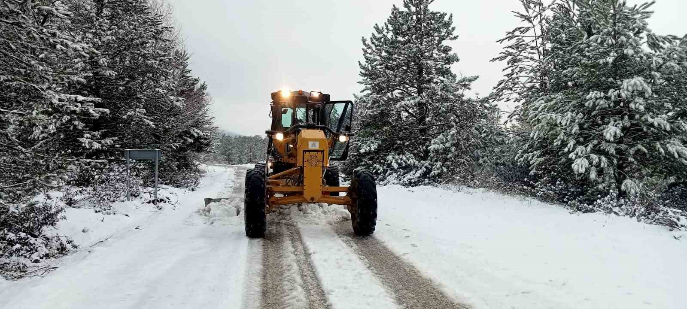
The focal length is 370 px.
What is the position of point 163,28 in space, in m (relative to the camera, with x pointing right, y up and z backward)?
(-6.16, 4.32, -12.60)

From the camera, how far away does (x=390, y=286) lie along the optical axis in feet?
13.3

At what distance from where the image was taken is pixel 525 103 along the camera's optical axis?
38.9ft

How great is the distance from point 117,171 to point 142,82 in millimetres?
3918

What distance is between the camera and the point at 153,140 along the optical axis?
1443cm

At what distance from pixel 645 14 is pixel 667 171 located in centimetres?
377

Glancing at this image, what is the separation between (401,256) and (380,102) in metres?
11.5

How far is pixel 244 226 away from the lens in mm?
6387

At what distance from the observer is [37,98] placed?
19.9ft

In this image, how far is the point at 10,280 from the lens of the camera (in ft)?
13.9

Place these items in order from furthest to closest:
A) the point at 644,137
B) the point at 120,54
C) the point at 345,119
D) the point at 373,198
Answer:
the point at 120,54 > the point at 644,137 > the point at 345,119 > the point at 373,198

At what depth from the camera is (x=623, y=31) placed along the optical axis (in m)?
8.62

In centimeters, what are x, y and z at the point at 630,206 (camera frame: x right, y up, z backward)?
(599, -109, -769)

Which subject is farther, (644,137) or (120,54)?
(120,54)

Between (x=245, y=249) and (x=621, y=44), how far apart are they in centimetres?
940

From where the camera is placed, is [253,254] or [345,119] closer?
[253,254]

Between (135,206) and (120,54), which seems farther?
(120,54)

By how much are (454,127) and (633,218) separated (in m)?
8.02

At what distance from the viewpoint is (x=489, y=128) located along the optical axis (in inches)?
581

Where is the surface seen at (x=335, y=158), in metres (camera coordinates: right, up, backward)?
(-0.17, -0.09, -7.84)

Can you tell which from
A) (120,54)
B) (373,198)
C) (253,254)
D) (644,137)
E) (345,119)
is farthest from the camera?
(120,54)

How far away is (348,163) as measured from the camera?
17703mm

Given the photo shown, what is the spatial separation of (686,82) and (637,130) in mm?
1445
